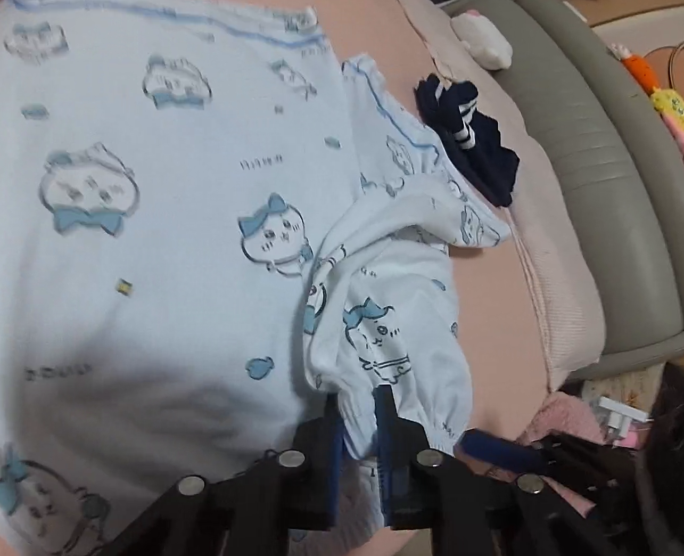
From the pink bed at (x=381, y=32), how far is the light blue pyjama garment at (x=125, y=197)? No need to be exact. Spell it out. Five hundred two millimetres
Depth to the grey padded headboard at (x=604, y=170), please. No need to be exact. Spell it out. Seven hundred one millimetres
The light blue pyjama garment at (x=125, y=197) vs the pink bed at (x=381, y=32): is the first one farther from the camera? No
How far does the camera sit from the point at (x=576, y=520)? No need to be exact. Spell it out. Forty millimetres
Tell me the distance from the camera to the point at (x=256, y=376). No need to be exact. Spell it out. One hundred eleven millimetres
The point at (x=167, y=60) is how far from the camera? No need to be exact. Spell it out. One hundred twenty-five millimetres
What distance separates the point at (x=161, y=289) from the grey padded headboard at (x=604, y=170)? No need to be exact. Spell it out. One thousand seventy-seven millimetres
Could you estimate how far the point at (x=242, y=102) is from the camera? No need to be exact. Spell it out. One hundred fifty-one millimetres
